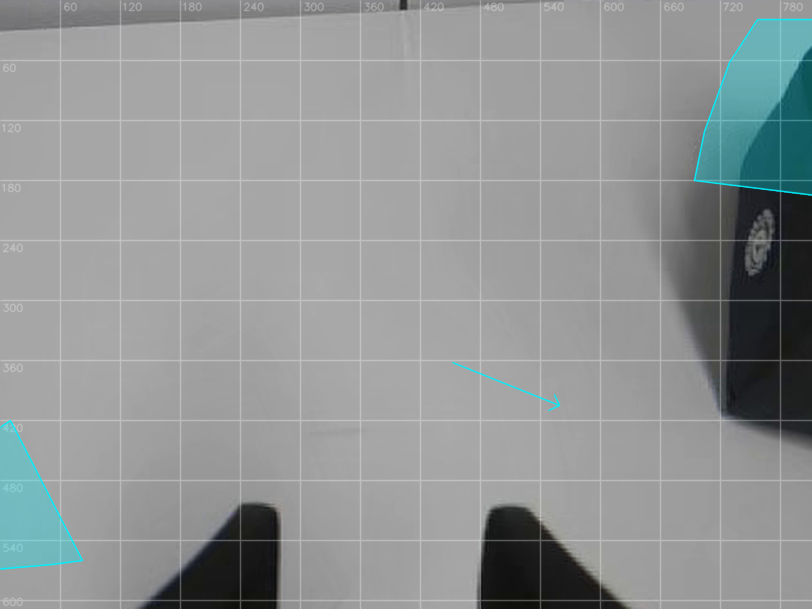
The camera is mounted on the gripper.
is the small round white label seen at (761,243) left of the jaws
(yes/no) no
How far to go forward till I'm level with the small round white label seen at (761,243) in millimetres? 307 millimeters
